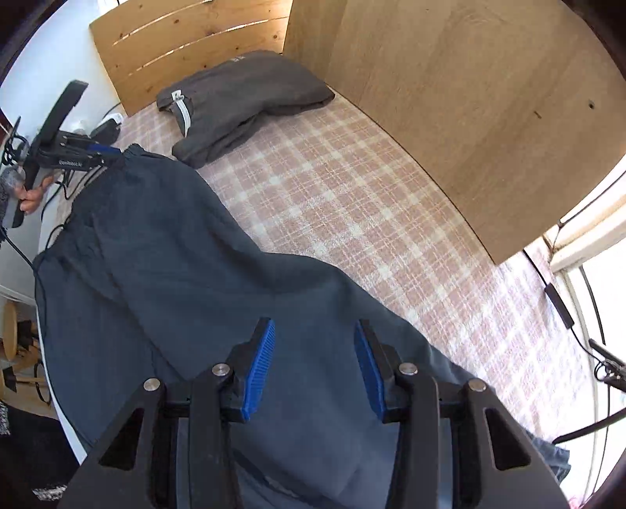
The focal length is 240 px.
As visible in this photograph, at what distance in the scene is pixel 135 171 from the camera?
0.242 m

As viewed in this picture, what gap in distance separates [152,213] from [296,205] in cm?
16.8

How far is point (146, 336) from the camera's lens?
186 mm

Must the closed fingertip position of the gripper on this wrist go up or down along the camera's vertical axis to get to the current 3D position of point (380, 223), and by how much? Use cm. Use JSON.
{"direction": "up", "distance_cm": 7.4}

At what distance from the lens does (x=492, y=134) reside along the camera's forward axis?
0.159 meters

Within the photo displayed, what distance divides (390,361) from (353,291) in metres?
0.134

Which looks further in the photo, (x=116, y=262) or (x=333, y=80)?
(x=333, y=80)

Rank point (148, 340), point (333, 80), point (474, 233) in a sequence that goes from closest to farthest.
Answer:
point (148, 340), point (474, 233), point (333, 80)

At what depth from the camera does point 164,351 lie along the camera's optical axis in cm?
17.9

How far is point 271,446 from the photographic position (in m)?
0.152

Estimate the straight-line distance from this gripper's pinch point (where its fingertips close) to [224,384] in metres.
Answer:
0.069

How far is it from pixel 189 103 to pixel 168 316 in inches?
12.30

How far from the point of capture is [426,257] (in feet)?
0.781

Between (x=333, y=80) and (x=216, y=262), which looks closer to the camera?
(x=216, y=262)

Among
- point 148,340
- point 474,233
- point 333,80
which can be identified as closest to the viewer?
point 148,340

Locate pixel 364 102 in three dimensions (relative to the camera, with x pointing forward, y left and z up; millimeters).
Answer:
(279, -73, 217)

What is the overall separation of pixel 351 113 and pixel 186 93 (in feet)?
0.935

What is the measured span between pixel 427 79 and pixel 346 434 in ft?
1.177

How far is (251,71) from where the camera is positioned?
30.2 centimetres

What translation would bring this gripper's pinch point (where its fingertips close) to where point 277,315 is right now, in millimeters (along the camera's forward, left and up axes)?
(76, 30, -13)

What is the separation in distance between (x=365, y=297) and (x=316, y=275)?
0.049m

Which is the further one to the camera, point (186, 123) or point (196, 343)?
point (186, 123)

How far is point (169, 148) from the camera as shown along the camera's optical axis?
0.991 ft

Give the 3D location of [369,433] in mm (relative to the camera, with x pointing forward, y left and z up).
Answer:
(168, -51, -153)

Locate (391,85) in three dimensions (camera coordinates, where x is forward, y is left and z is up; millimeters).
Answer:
(229, -98, 213)

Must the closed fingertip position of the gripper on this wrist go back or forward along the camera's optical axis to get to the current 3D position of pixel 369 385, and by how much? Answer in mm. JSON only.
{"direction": "back", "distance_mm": 49}

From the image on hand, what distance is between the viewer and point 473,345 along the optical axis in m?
0.203
